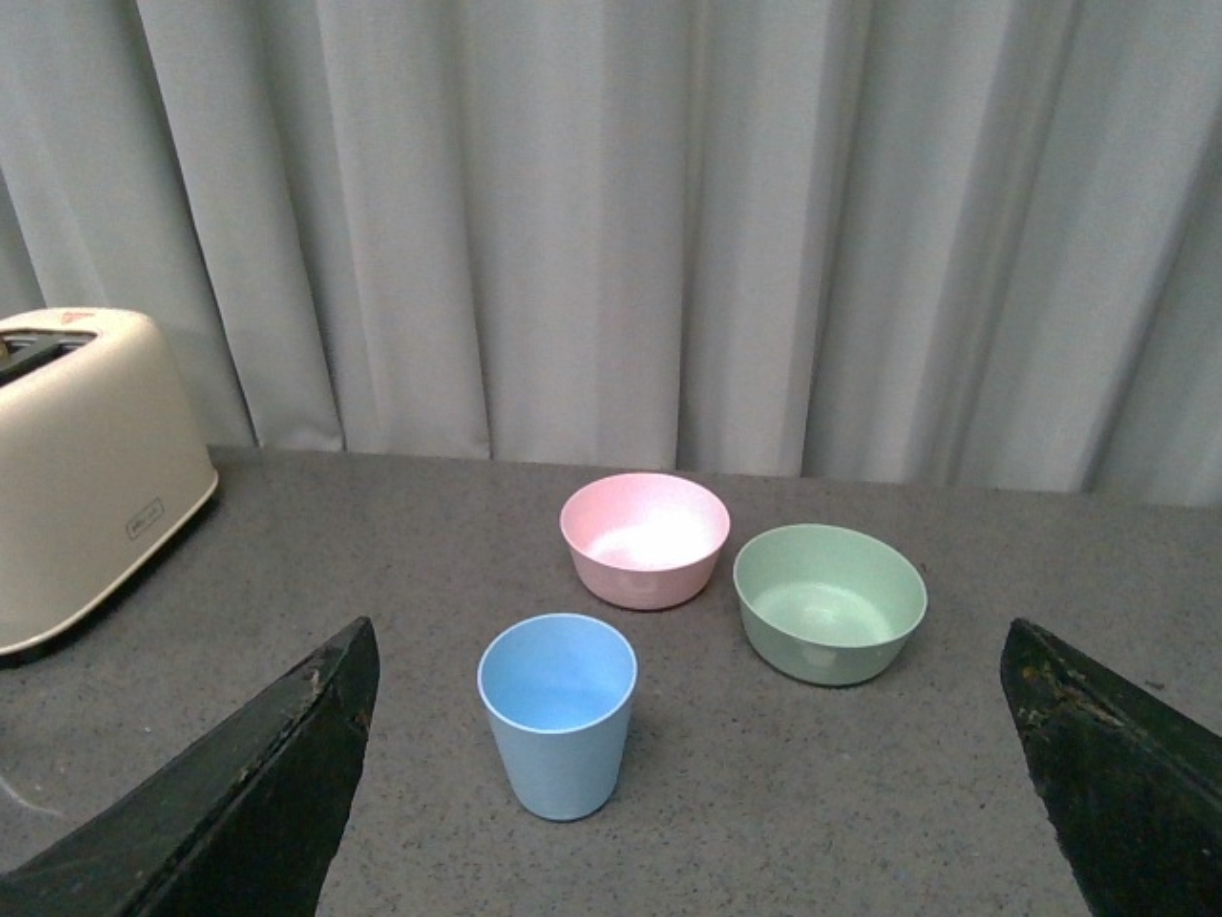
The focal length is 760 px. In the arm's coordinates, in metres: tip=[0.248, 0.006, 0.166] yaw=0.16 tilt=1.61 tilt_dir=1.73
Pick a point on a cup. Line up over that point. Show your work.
Cup: at (558, 677)
Going straight down, the gripper lands: below the picture
Gap right in the picture ≈ -0.043 m
Gap up in the picture ≈ 0.233 m
Picture right, in the arm's axes = (cos(yaw), sin(yaw)) = (cos(0.16), sin(0.16)) = (0.987, 0.159)
Picture up, in the arm's axes = (-sin(yaw), cos(yaw)) = (-0.159, 0.987)
Move = gap right * picture right + gap up * picture up = -0.043 * (0.987, 0.159) + 0.233 * (-0.159, 0.987) = (-0.079, 0.223) m
New position = tip + move = (0.248, 0.006) + (-0.079, 0.223) = (0.169, 0.229) m
Length of the move = sqrt((-0.079)^2 + 0.223^2) = 0.237 m
Lined up to begin with (within 0.02 m)? 0.237 >= 0.02, so no
